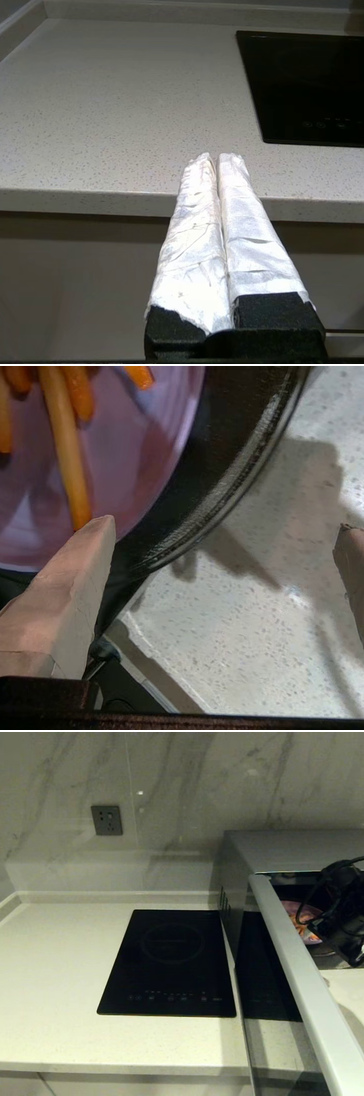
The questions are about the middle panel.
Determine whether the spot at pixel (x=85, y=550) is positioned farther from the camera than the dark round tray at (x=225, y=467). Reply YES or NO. NO.
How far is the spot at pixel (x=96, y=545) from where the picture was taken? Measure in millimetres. 106 millimetres.
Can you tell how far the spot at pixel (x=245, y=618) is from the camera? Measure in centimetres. 22.5 centimetres.
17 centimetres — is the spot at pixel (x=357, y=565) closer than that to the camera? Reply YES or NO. YES.
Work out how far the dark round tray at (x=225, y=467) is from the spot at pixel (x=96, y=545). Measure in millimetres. 59 millimetres.
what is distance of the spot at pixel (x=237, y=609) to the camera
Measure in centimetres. 22.5 centimetres.
